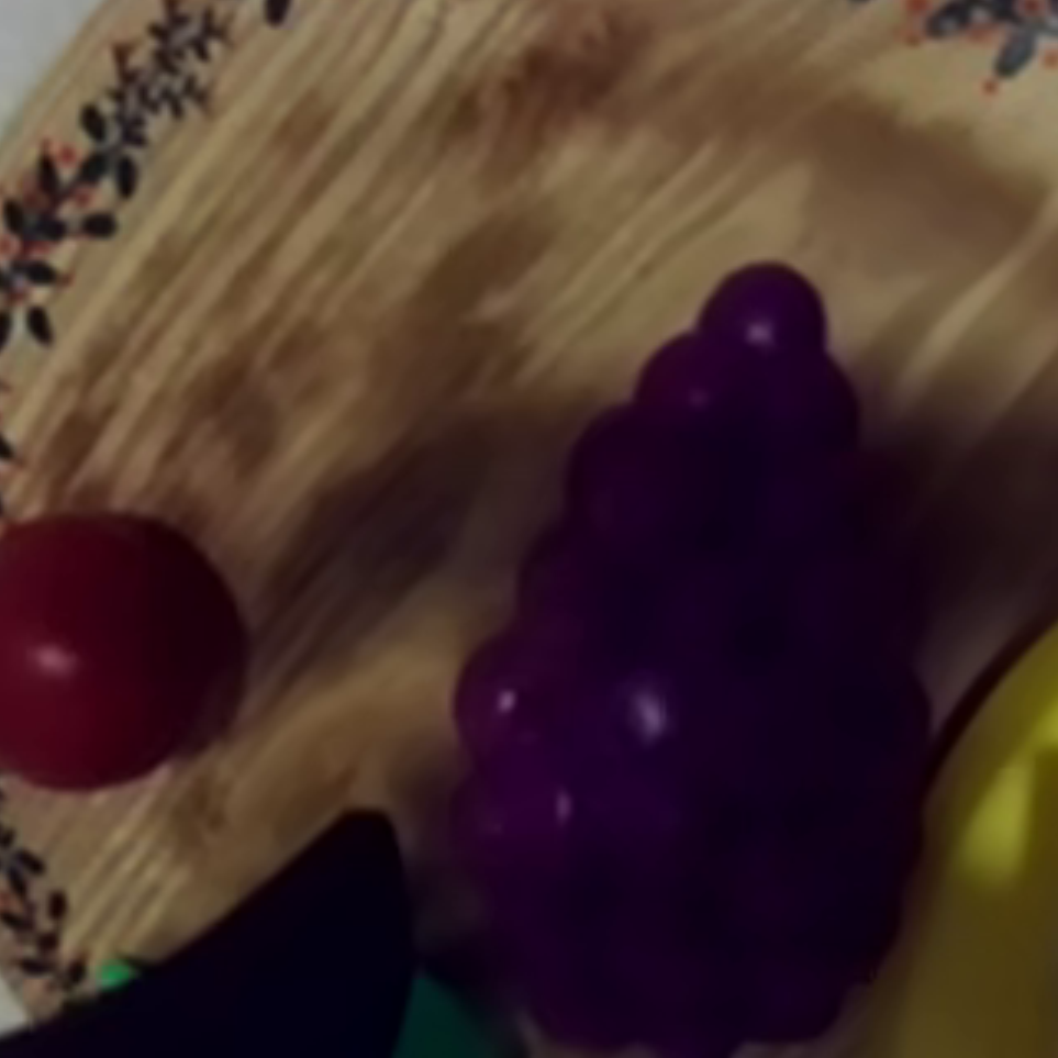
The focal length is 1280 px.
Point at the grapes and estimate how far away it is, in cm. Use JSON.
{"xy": [697, 716], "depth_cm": 16.7}
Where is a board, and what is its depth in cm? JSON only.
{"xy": [436, 219], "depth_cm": 21.0}
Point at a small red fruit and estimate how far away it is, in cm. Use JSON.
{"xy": [93, 650], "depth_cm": 19.3}
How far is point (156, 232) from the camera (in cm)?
21.5
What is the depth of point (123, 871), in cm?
24.6
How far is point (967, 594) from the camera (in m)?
0.209
